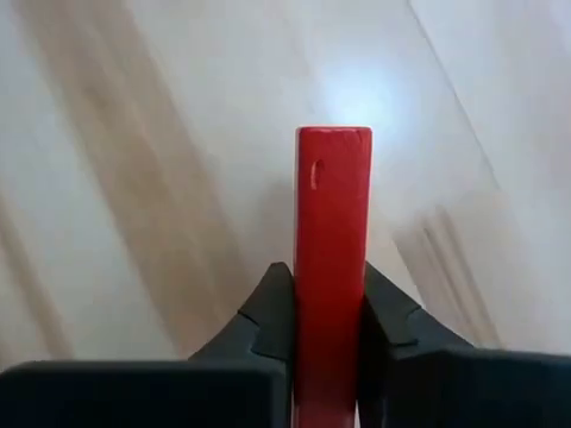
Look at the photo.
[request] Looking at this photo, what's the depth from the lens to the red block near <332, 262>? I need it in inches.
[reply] Looks like 3.2 inches.
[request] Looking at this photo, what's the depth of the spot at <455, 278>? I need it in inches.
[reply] Looks like 5.5 inches.
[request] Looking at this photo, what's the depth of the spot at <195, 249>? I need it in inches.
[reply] Looks like 5.5 inches.
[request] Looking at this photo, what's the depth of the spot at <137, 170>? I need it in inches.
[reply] Looks like 5.5 inches.
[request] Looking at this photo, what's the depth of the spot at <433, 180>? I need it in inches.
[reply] Looks like 5.5 inches.
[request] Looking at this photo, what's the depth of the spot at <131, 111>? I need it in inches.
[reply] Looks like 5.5 inches.
